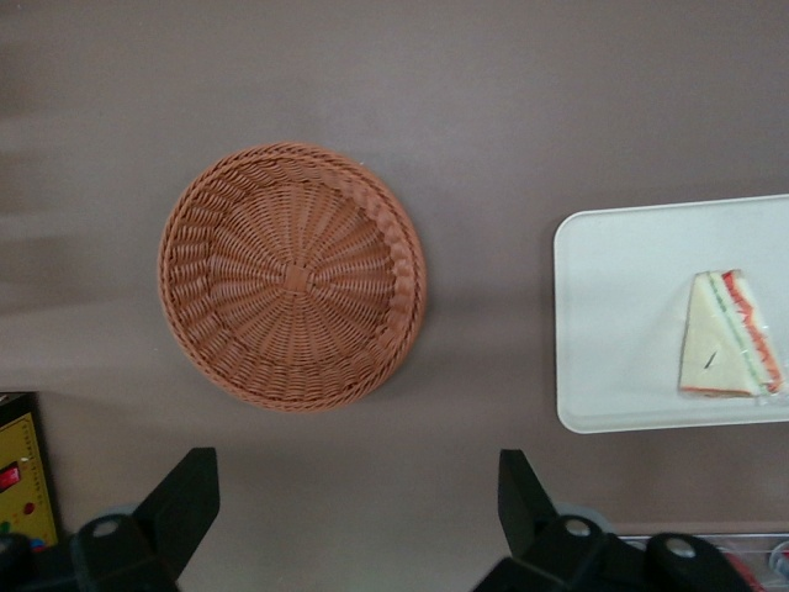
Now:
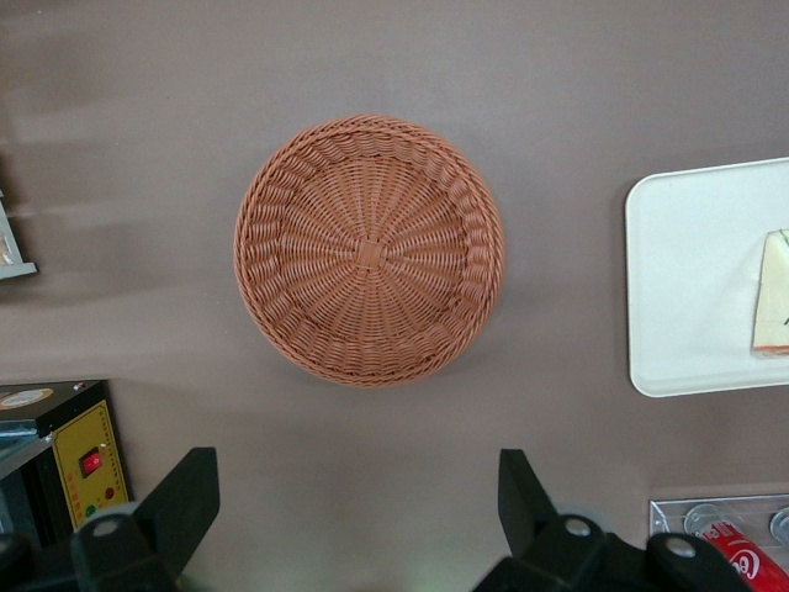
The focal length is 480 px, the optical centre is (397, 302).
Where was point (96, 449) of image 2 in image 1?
[16, 464]
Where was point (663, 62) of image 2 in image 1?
[593, 101]
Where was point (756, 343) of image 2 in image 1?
[682, 383]
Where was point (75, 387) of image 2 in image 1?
[1, 399]
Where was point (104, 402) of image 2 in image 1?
[29, 415]
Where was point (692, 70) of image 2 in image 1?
[621, 111]
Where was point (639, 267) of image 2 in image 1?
[567, 302]
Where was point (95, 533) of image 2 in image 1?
on the gripper
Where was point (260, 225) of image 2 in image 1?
[186, 246]
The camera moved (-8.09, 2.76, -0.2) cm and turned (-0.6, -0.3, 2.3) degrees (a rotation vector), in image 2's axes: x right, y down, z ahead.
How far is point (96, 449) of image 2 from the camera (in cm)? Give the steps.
Match in image 1: (16, 464)
Lens distortion: small
Without the rotation = (16, 464) rotated by (0.6, 0.3, -2.3) degrees = (28, 473)
Shift in x = 28 - 96 = -68 px
Pixels from centre = 28 - 397 = -369 px
Depth = (focal length * move right - pixels from centre * move ahead) / shift = (480 * (-8.09) - (-369) * (-0.2)) / (-68) = (-3883.2 - 73.8) / (-68) = -3957 / (-68) = 58.2 cm
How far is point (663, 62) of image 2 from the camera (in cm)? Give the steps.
Match in image 1: (593, 101)
Lens distortion: small
Without the rotation = (593, 101) rotated by (0.6, 0.3, -2.3) degrees = (588, 87)
Shift in x = 588 - 663 = -75 px
Pixels from centre = 588 - 397 = 191 px
Depth = (focal length * move right - pixels from centre * move ahead) / shift = (480 * (-8.09) - 191 * (-0.2)) / (-75) = (-3883.2 - (-38.2)) / (-75) = -3845 / (-75) = 51.3 cm
